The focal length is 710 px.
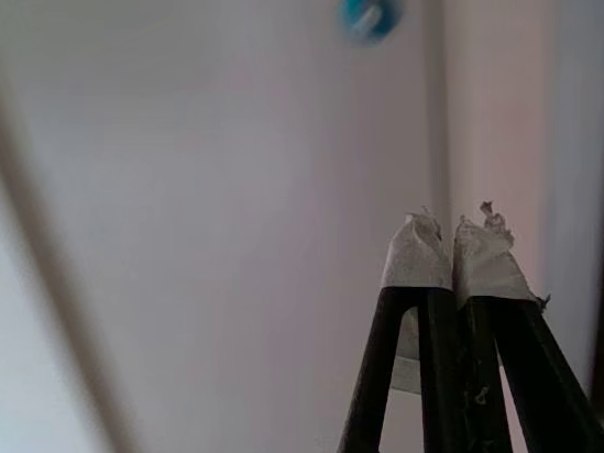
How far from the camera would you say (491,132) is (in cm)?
61.7

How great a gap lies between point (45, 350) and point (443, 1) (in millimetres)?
728

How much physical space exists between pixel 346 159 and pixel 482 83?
17.4cm

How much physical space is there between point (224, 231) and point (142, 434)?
43.1cm

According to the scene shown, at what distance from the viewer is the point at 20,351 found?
1049mm

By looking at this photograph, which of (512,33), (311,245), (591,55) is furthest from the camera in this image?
(311,245)

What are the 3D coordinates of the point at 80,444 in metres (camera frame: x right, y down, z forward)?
(-0.335, 0.335, 1.109)

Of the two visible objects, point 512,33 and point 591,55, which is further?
point 512,33

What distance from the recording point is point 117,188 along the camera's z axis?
2.843 ft

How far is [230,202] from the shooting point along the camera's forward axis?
2.656 ft

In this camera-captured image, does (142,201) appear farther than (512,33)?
Yes

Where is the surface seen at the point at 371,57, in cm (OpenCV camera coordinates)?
(6.6, -15.6, 66.5)

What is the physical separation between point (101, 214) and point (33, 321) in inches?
8.49

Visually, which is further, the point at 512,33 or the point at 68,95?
the point at 68,95

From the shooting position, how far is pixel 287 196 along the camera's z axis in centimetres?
77.4

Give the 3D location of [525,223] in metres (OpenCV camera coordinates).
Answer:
(0.206, -0.002, 0.635)

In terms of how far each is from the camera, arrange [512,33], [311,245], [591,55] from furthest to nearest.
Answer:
[311,245] > [512,33] > [591,55]

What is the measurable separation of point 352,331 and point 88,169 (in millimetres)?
362

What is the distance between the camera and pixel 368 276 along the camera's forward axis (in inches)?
30.52

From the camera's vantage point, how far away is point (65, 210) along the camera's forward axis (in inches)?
36.05

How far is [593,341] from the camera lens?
1.508 feet

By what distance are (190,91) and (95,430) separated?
586 millimetres

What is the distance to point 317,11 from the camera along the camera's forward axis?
66.5 centimetres
